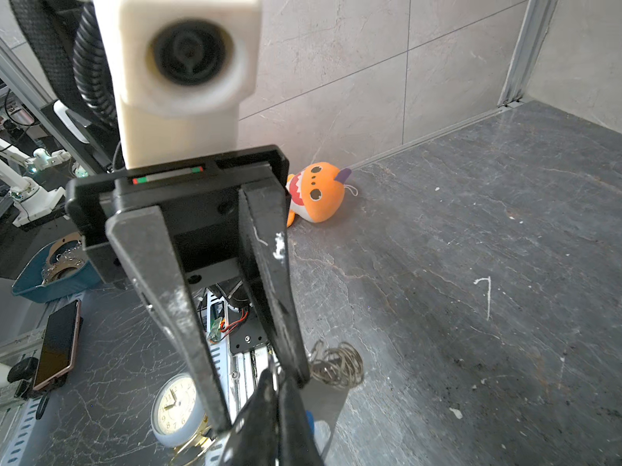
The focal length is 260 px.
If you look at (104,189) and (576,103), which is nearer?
(104,189)

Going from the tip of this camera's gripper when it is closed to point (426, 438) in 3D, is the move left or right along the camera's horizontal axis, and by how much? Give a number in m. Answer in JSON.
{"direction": "right", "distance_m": 0.146}

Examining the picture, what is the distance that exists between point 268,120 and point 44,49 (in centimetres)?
54.4

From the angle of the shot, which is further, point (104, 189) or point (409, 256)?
point (409, 256)

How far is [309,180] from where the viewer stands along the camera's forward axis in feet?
1.73

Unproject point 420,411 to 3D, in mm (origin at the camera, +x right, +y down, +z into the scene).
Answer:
(132, 207, 343)

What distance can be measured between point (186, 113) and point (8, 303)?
1158mm

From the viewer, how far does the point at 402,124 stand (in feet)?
2.40

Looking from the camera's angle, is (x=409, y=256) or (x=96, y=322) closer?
(x=409, y=256)

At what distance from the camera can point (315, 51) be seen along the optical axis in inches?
21.96

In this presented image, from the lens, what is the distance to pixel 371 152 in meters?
0.76

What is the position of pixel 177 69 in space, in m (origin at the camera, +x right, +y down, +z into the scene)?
(-0.034, -0.039, 0.063)

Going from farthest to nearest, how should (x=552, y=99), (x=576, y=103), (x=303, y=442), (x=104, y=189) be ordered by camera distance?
(x=552, y=99), (x=576, y=103), (x=104, y=189), (x=303, y=442)

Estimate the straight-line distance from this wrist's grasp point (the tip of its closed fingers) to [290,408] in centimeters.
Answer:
2.3

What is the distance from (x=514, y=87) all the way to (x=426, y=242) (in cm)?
53.6

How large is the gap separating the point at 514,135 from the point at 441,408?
563 millimetres

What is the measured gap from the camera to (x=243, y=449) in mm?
59

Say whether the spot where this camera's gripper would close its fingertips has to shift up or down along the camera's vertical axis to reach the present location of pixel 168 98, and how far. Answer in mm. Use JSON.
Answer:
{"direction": "up", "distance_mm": 84}

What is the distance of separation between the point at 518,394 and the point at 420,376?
10.3 centimetres

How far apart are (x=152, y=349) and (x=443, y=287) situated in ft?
1.69

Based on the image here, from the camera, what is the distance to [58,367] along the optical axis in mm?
438

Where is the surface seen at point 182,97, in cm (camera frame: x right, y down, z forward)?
(-3.6, -3.5, 6.8)

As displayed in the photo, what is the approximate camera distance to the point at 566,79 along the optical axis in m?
0.65

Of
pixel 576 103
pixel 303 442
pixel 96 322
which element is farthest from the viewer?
pixel 576 103

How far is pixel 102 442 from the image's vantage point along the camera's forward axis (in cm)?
37.2

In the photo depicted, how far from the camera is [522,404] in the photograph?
335 millimetres

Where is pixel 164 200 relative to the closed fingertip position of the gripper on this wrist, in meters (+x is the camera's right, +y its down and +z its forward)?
(-0.047, -0.063, 0.006)
